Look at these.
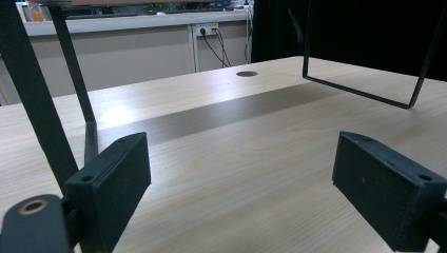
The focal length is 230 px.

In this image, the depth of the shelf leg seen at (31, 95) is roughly 12.7 cm.
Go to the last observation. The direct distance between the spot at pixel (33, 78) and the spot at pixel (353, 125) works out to 34.8 cm.
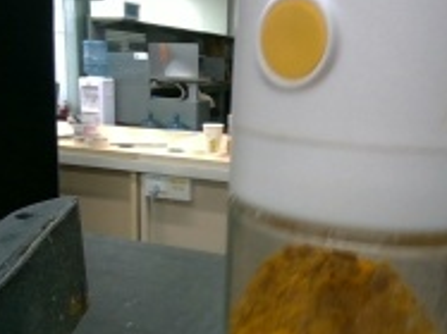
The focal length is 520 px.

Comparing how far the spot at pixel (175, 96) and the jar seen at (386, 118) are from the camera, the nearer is the jar seen at (386, 118).
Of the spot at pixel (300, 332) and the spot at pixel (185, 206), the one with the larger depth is the spot at pixel (185, 206).
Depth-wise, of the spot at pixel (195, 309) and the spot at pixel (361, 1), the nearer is the spot at pixel (361, 1).
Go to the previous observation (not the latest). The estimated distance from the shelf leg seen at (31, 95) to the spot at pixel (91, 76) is 129.2 cm.
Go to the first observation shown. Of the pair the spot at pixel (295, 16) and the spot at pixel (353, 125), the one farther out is the spot at pixel (295, 16).
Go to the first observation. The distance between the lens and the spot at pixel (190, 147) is 28.6 cm.
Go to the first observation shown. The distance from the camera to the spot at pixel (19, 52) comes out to 11.8 cm.
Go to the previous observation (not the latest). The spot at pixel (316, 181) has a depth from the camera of 21.9 cm.
